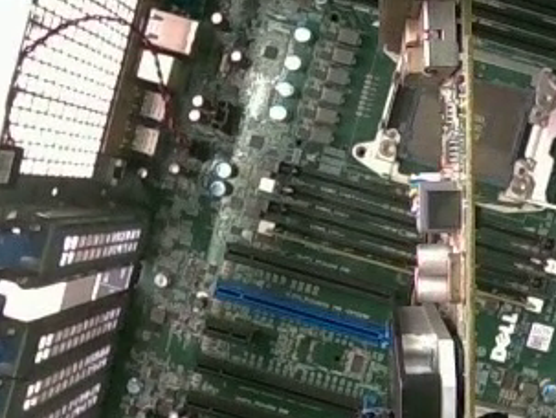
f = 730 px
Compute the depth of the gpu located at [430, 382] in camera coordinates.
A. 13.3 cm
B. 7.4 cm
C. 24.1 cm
A
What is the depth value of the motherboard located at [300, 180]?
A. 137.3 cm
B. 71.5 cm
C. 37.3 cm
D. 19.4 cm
C
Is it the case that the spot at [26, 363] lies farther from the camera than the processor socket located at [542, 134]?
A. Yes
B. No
B
